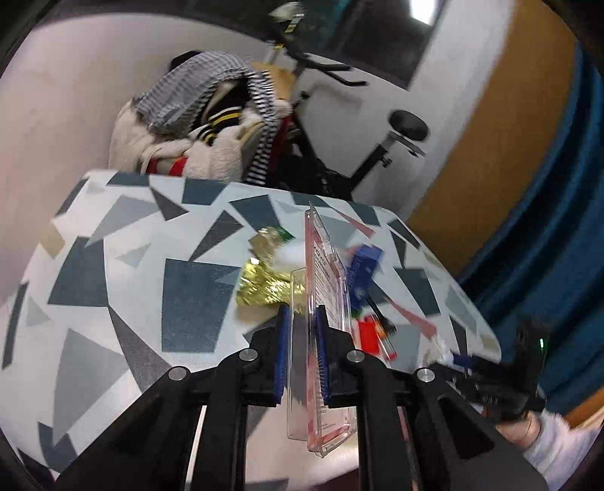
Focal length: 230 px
Q1. Which one is less deep in the scene, the spot at pixel (412, 365) or the spot at pixel (116, 352)?
A1. The spot at pixel (116, 352)

Q2. Which one is less deep in the scene, the spot at pixel (374, 241) or the spot at pixel (419, 286)?
A2. The spot at pixel (419, 286)

Q3. Which one is less deep in the scene, the spot at pixel (496, 306) or the spot at pixel (163, 289)?
A3. The spot at pixel (163, 289)

Q4. Where along the depth axis is the spot at pixel (354, 59), counting from the camera?
A4. Roughly 104.0 cm

Q5. Give an estimate of the distance between the spot at pixel (116, 352) and the spot at pixel (354, 59).
A5. Roughly 164.6 cm

